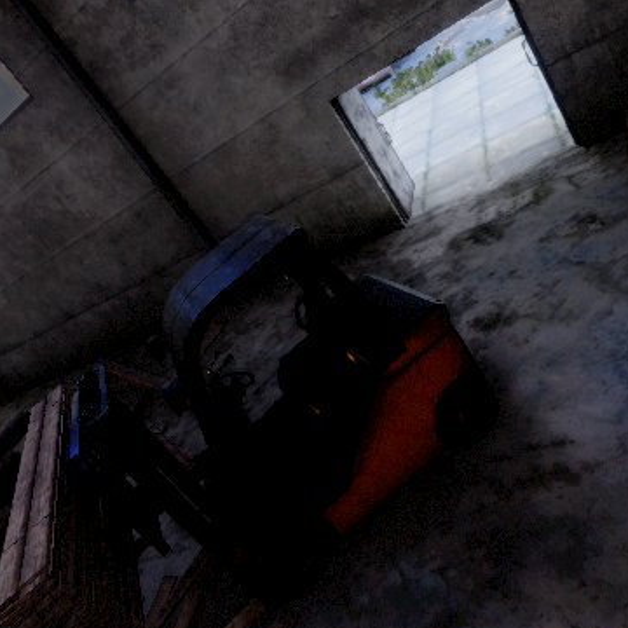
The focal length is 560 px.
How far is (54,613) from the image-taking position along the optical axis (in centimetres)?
300

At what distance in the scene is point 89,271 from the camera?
34.2 ft

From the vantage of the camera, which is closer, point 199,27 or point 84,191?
point 199,27

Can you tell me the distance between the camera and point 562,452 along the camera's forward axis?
4.44 meters

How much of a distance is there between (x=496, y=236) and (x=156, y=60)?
5208 mm

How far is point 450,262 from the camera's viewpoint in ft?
23.7

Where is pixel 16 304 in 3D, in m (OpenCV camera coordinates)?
(-6.61, -0.22, 11.47)

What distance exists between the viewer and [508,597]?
3.85 meters

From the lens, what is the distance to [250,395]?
737cm

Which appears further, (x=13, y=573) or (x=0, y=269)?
(x=0, y=269)

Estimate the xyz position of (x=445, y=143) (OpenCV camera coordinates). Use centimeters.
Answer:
(231, -314, 1062)

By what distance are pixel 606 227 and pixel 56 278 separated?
9.35 meters

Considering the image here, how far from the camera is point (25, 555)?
3.15m

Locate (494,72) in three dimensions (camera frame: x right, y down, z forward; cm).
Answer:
(362, -504, 1216)

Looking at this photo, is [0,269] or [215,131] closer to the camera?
[215,131]

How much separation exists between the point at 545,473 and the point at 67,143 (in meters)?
8.27

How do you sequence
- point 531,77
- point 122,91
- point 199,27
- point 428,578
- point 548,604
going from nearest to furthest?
point 548,604 < point 428,578 < point 199,27 < point 122,91 < point 531,77

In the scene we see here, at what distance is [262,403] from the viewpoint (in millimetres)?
7053

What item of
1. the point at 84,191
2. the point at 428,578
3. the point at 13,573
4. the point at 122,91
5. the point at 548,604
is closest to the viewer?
the point at 13,573

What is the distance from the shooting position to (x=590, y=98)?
23.6ft

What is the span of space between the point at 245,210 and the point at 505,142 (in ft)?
13.8

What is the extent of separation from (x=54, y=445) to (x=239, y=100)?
5.60m

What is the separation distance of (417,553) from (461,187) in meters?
6.00
